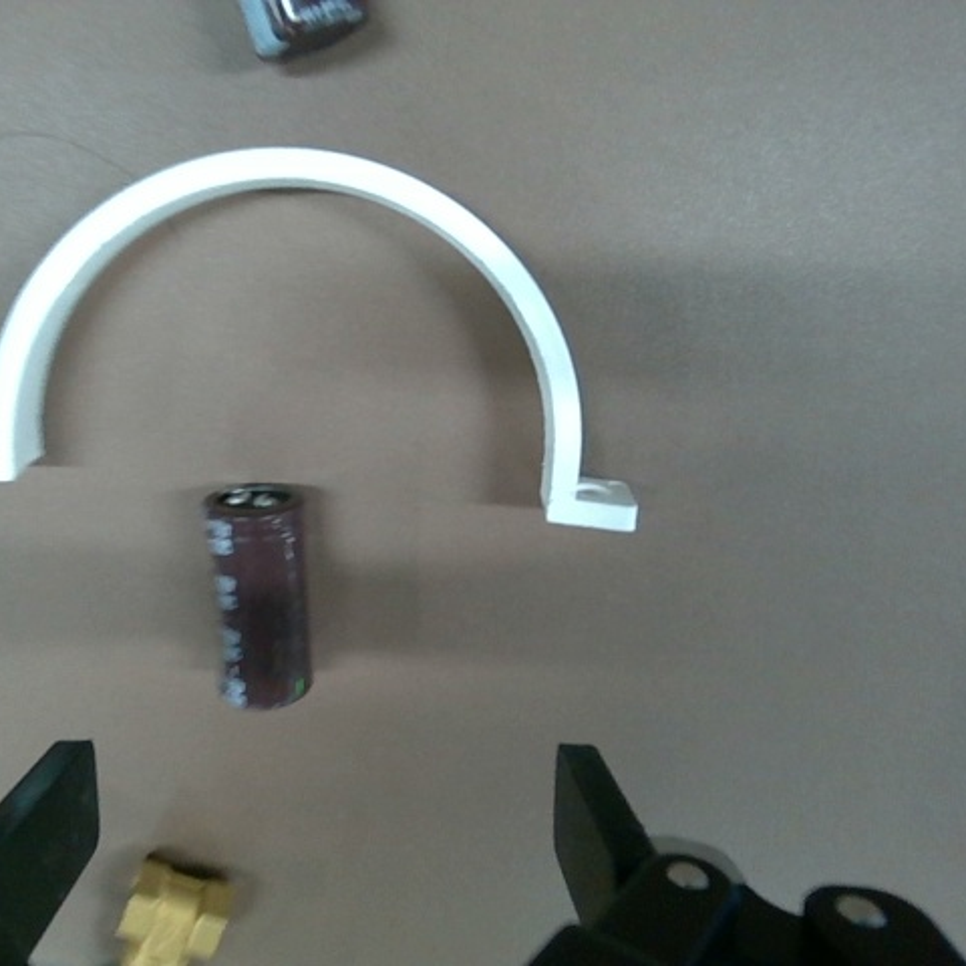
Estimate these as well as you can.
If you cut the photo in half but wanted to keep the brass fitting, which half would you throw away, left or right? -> right
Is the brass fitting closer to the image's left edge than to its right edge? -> yes
